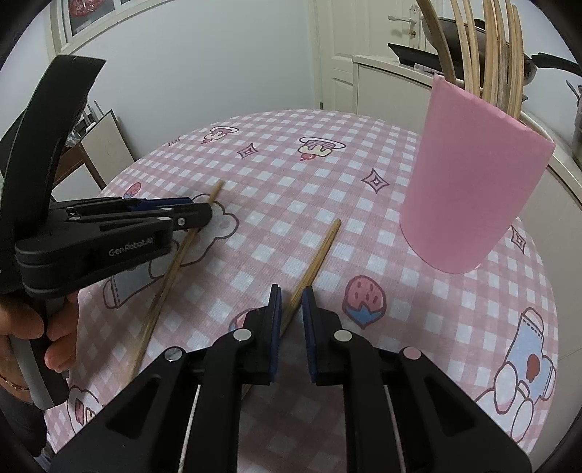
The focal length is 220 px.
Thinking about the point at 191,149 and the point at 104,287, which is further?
the point at 191,149

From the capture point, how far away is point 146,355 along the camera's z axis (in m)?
0.109

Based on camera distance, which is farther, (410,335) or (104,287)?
(104,287)

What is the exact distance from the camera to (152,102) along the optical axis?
102.4cm

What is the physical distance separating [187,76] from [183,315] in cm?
147.0

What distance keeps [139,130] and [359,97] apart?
136.5 cm

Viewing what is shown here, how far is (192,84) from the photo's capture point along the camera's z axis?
106.8 centimetres

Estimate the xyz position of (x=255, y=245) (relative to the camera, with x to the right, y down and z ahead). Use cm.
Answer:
(-2.4, 0.6, 15.5)

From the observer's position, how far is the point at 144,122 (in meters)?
1.089

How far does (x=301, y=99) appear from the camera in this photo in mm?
1437

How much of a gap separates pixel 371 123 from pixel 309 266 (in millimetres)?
231

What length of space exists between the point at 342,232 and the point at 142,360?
6.42 inches

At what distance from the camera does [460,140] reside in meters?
0.073

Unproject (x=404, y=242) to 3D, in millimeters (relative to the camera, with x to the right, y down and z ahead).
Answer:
(80, 3, 144)

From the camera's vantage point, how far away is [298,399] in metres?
0.092

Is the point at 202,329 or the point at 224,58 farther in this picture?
the point at 224,58

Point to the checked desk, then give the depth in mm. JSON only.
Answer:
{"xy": [276, 189], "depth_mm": 190}

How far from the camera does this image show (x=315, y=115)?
0.947 feet
